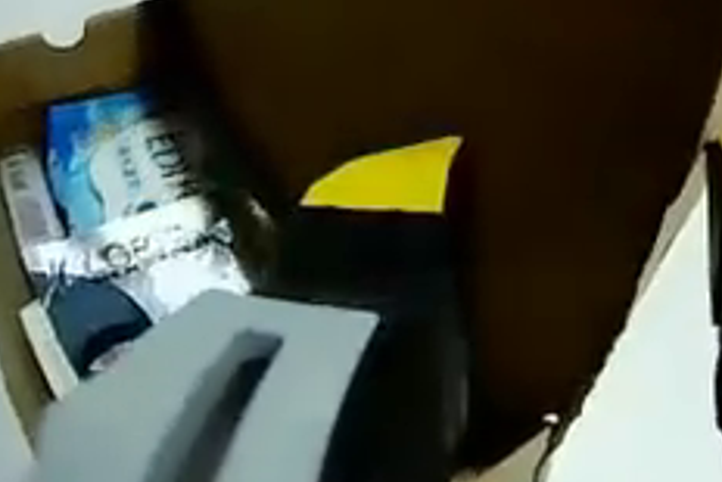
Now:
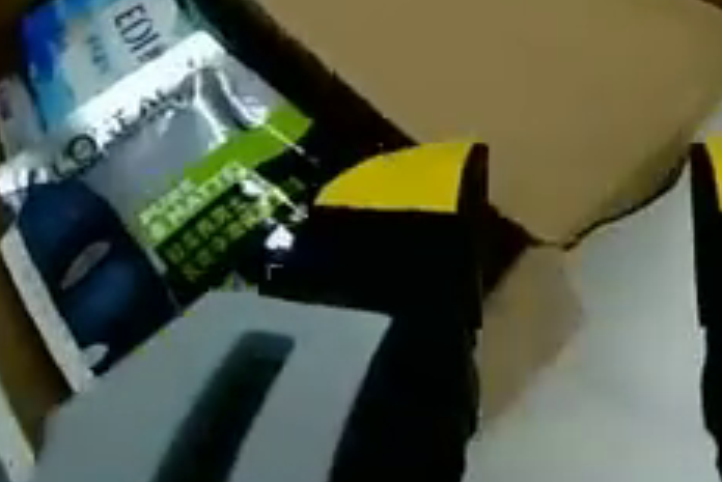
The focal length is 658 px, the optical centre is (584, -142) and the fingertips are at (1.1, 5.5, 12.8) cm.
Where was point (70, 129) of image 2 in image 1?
[108, 235]
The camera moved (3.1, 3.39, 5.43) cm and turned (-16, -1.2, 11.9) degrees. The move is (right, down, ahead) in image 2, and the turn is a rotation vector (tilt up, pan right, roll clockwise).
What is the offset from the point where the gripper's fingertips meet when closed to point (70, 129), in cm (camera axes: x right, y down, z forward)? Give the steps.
Same point in image 1: (108, 235)
Lens distortion: too large to triangulate
Depth by eye ≈ 17.8 cm
Right of the camera ≈ -19.8 cm
Down from the camera ≈ 10.4 cm
Offset = (right, down, depth) − fingertips = (-19.8, 10.4, 17.8) − (1.1, 5.5, 12.8) = (-20.9, 4.9, 5.0) cm
If I closed now, would that point be between the fingertips? no
